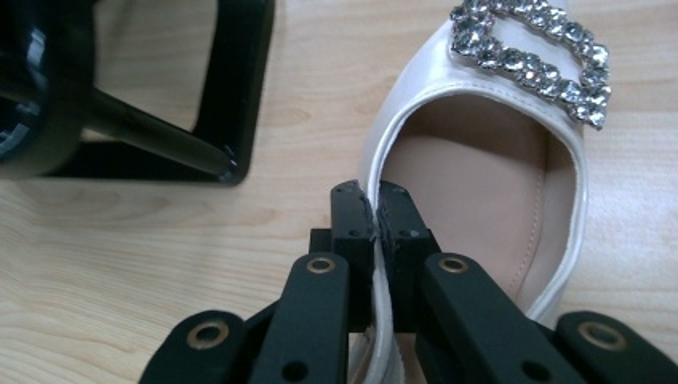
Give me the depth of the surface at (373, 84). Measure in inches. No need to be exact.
roughly 7 inches

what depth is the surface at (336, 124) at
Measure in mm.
roughly 191 millimetres

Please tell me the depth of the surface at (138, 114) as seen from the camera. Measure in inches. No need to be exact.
roughly 6 inches

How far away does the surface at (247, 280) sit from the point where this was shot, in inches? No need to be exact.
roughly 8 inches

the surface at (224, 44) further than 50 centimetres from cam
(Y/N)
N

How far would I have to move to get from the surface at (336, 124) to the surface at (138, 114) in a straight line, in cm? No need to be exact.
roughly 9 centimetres

